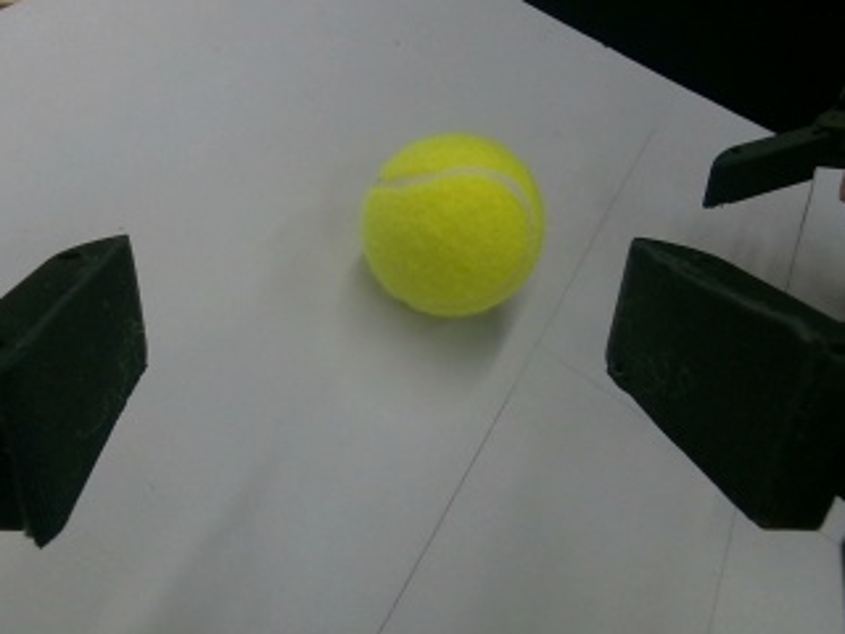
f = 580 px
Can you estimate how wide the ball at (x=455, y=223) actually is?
6.3 centimetres
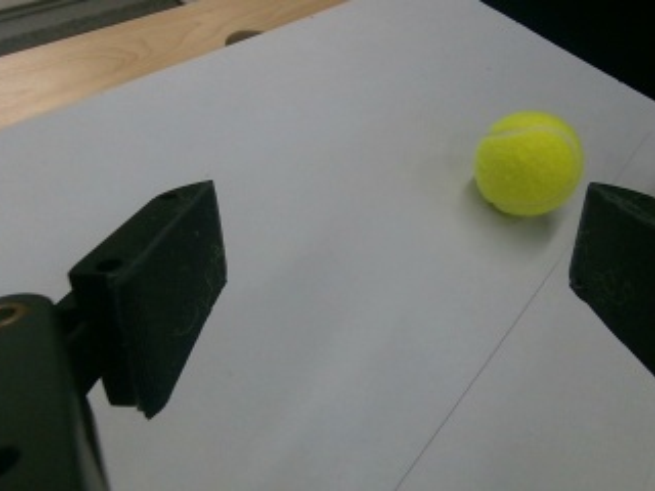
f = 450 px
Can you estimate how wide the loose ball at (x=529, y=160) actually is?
6.4 centimetres
